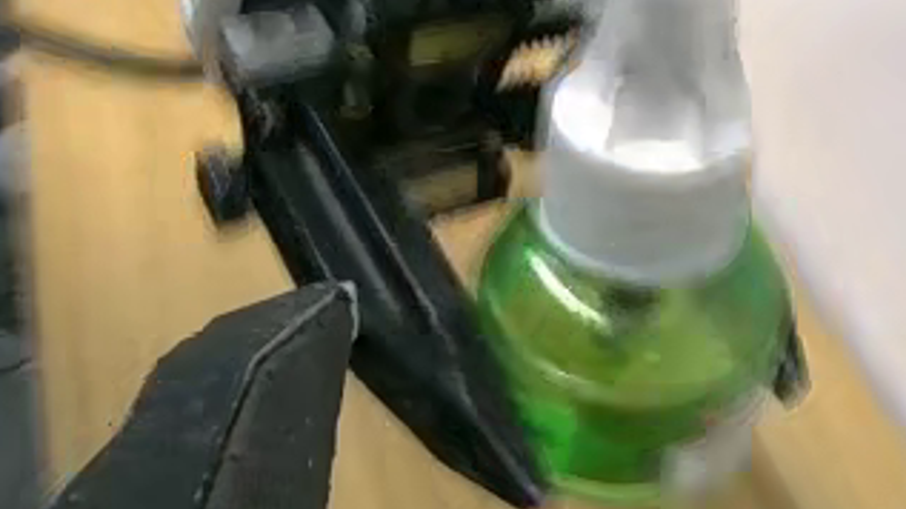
width of the green liquid bottle (inches): 1.5
the white cap depth from viewpoint (inches): 5.8
